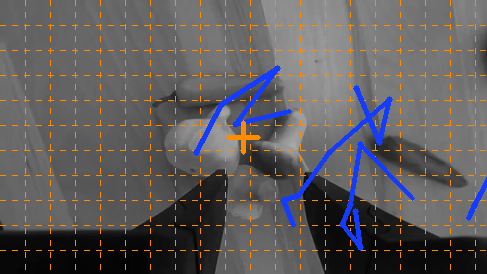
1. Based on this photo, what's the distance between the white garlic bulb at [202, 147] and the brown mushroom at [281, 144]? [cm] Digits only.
3.7
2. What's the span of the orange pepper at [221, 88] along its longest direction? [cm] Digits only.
6.3
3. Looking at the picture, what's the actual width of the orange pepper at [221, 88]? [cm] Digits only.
1.5
